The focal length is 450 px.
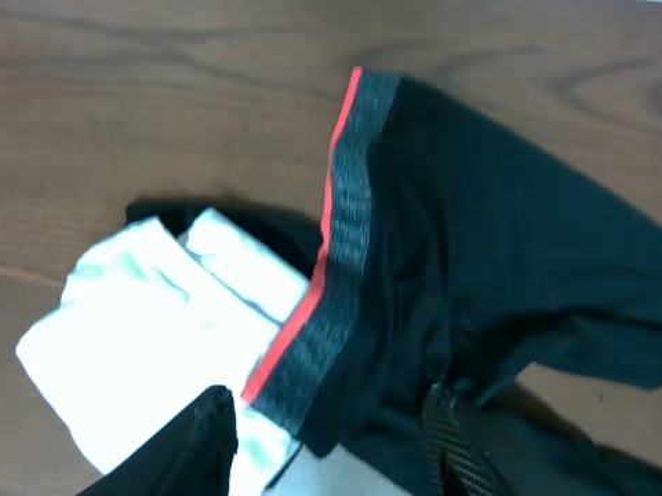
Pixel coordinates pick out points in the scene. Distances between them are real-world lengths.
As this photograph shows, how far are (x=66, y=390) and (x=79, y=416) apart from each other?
0.82 inches

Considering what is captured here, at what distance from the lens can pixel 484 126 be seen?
1.396 feet

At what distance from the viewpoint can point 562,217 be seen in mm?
410

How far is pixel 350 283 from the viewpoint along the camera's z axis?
37.2 cm

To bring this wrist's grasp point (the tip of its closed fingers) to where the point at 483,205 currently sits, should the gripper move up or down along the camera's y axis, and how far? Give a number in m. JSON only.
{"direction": "up", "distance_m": 0.073}

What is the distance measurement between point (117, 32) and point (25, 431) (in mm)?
400

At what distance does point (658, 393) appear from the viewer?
0.385 metres

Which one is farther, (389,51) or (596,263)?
(389,51)

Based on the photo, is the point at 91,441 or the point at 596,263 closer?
the point at 91,441

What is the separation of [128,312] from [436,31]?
384 millimetres

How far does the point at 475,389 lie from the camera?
0.388 m

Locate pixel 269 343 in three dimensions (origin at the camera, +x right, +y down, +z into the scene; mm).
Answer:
(-44, 69, 321)

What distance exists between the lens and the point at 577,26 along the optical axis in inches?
17.28

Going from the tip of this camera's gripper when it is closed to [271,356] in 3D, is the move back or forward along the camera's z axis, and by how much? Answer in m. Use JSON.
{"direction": "forward", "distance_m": 0.214}

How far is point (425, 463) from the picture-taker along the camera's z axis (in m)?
0.380

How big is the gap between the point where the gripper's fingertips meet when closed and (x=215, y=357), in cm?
25.2

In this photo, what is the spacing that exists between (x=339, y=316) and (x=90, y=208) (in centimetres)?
27.1

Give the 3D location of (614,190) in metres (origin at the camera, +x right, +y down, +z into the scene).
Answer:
(0.263, -0.053, 0.413)

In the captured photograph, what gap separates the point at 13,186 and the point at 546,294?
0.520 m

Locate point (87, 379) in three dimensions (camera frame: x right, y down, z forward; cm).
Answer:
(-17.3, 9.3, 31.5)

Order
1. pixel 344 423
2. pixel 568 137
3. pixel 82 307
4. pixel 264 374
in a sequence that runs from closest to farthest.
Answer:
pixel 264 374 → pixel 82 307 → pixel 344 423 → pixel 568 137

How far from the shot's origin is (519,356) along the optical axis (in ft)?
1.287

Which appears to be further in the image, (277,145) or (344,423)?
(277,145)

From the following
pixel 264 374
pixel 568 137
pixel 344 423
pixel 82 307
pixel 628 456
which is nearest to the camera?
pixel 264 374

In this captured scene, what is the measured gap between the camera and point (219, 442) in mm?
84

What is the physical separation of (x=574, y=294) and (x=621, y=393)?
0.305 feet

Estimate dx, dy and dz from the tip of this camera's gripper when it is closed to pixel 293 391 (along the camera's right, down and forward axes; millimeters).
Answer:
(-25, 64, 209)
